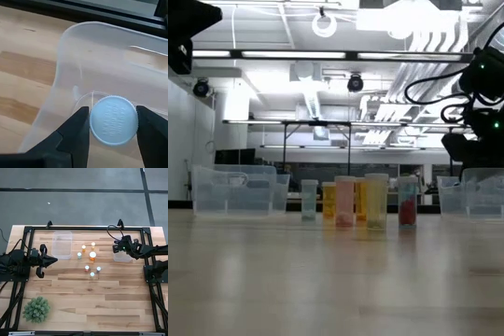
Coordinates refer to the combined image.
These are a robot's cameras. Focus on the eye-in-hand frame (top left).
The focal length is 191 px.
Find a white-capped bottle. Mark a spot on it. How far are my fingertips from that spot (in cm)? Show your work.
Where the fingertips would meet: at (116, 113), depth ≈ 10.9 cm
White-capped bottle: at (114, 120), depth ≈ 10.0 cm
Forward = object depth - fingertip depth = 10.0 - 10.9 = -0.9 cm
Right of the fingertips ≈ -0.2 cm
Down from the fingertips ≈ 0.2 cm
Straight-line distance = √(forward² + right² + down²) = √((-0.9)² + (-0.2)² + 0.2²) = 0.9 cm
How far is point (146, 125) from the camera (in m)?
0.09
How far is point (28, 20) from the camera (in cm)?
24.3
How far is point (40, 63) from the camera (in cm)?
21.2
